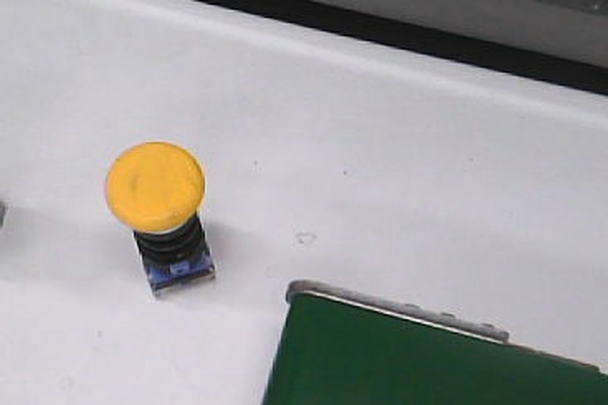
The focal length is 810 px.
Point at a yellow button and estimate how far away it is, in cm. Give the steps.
Location: (154, 185)
Edge pixels: (106, 187), (204, 187)
Apparent size = 204 - 106 = 98 px
True size: about 3.6 cm
Depth = focal length * true size / apparent size = 810 * 3.6 / 98 = 29.8 cm
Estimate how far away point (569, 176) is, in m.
0.389
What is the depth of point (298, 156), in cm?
39.4
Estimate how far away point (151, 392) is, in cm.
35.0
